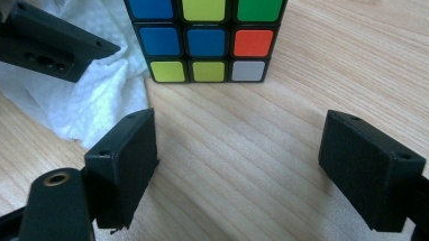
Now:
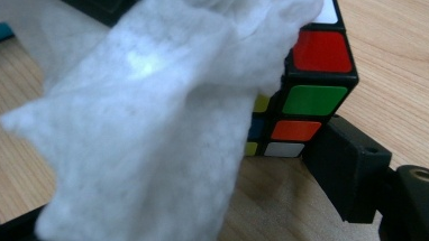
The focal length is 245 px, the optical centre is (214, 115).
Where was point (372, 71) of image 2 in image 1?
[323, 13]
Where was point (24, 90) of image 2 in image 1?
hidden
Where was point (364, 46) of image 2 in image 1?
out of view
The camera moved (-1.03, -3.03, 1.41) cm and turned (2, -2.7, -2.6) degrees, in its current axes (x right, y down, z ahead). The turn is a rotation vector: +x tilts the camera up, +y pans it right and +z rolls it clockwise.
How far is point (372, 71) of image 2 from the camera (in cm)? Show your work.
Same point in image 1: (323, 13)
Lens distortion: small
Without the rotation = (323, 13) rotated by (-2, 2.7, 2.6) degrees = (340, 26)
Shift in y = 26 − 71 = -45 px
Pixels from centre = 26 − 115 = -89 px
Depth = (focal length × move down − pixels from centre × move ahead) / shift = (245 × (-3.03) − (-89) × 1.41) / (-45) = (-742.35 − (-125.49)) / (-45) = -616.86 / (-45) = 13.7 cm
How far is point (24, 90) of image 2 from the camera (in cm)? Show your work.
Same point in image 1: hidden, so can't triangulate
Depth by eye ≈ 13.4 cm
